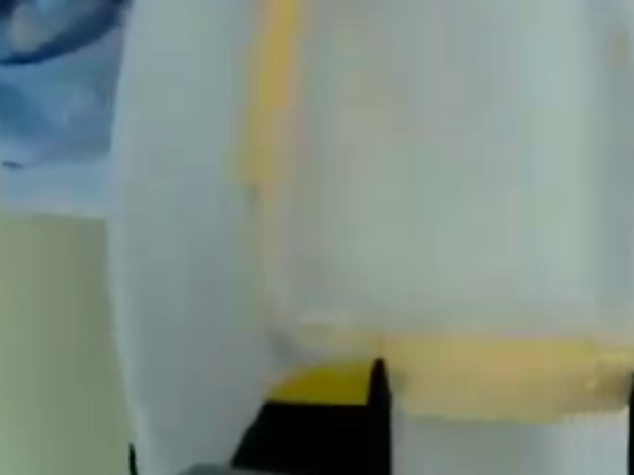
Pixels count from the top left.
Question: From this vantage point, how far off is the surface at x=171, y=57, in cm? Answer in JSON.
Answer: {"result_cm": 20.6}

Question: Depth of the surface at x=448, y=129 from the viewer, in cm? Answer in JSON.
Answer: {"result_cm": 16.4}

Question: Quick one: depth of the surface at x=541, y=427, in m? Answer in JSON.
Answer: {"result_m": 0.146}

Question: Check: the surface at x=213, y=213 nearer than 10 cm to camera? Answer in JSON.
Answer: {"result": false}

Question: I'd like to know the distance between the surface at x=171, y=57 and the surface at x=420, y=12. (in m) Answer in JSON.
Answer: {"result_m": 0.113}

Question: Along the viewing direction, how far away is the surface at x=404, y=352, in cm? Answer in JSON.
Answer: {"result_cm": 12.0}

